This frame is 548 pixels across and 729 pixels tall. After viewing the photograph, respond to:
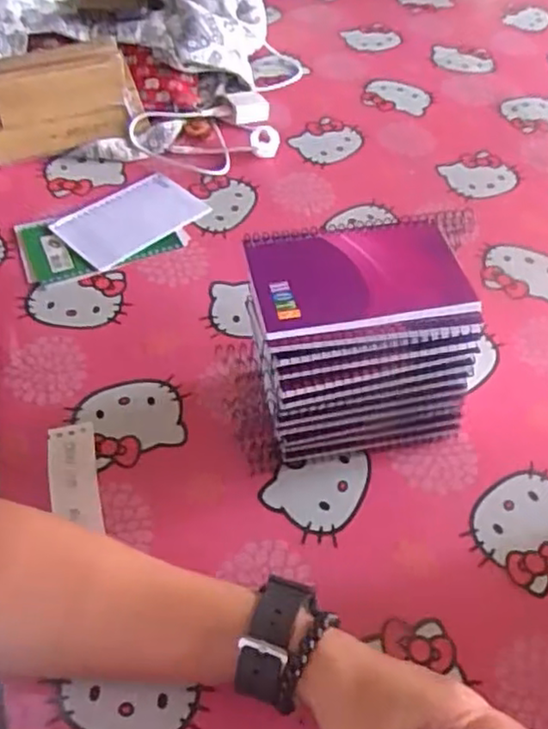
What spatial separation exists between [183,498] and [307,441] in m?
0.093

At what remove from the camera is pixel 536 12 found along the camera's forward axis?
0.967 meters

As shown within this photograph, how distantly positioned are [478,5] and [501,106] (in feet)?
1.001

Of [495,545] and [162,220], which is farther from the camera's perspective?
[162,220]

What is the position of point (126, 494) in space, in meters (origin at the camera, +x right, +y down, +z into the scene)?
(-0.101, 0.089, 0.463)

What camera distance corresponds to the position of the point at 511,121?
78.3 cm

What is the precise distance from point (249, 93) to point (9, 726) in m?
0.649

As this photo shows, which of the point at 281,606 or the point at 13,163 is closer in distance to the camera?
the point at 281,606

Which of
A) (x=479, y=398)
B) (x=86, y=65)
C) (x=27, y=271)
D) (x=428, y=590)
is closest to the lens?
(x=428, y=590)

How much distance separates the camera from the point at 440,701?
310 millimetres

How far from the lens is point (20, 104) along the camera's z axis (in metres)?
0.676

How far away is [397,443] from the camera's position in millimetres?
488

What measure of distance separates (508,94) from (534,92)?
0.124ft

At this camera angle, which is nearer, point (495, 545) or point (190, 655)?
point (190, 655)

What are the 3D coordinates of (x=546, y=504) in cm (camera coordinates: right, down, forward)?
(18.9, 9.7, 46.3)

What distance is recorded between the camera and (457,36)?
90.3 centimetres

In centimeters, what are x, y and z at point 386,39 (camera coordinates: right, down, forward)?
(14.8, -42.6, 89.8)

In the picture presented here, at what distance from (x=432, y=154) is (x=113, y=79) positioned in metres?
0.339

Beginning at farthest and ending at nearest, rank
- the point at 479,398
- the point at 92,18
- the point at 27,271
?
the point at 92,18
the point at 27,271
the point at 479,398

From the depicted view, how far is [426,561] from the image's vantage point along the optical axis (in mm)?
434

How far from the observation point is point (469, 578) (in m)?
0.428

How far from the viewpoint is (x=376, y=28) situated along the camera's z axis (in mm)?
916

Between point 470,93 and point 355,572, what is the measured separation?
2.056 ft
